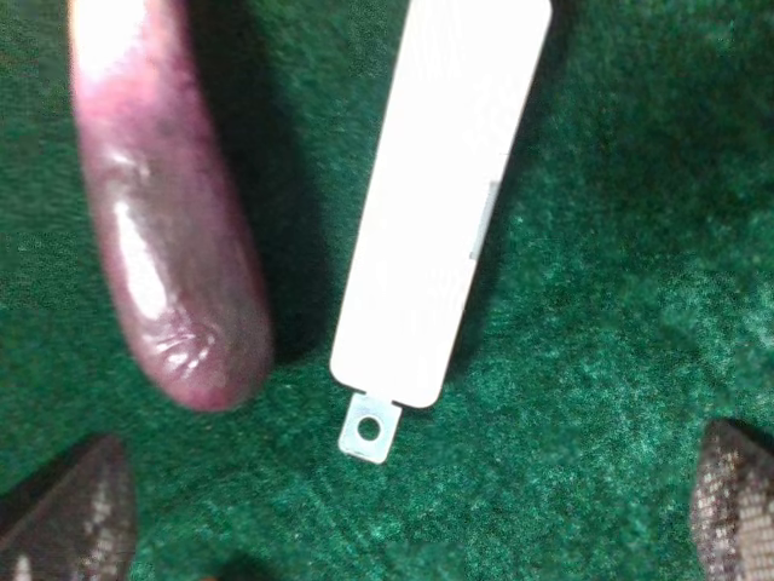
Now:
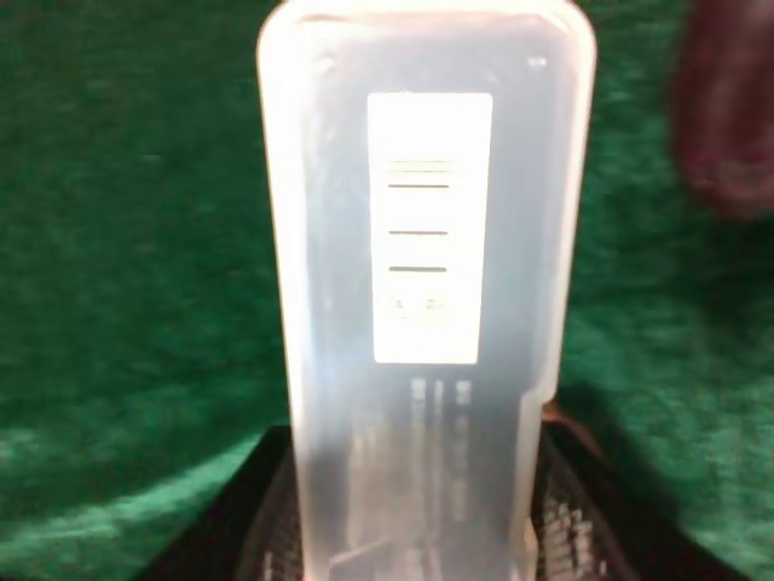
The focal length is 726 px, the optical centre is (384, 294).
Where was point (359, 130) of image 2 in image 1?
out of view
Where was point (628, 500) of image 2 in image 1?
on the gripper
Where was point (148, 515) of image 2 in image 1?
out of view
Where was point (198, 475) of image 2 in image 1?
out of view
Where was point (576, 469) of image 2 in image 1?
on the gripper
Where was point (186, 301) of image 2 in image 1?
out of view
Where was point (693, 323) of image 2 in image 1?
[307, 484]
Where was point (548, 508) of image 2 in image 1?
on the gripper
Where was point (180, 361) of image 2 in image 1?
out of view
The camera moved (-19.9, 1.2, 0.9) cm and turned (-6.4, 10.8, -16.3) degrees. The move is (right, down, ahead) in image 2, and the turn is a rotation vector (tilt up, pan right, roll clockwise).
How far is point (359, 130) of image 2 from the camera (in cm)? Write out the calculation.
Same point in image 1: out of view, so can't triangulate
Depth by eye ≈ 8.9 cm
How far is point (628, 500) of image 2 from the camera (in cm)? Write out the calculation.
Same point in image 1: it moves with the camera, so can't triangulate
Depth by eye ≈ 9.5 cm
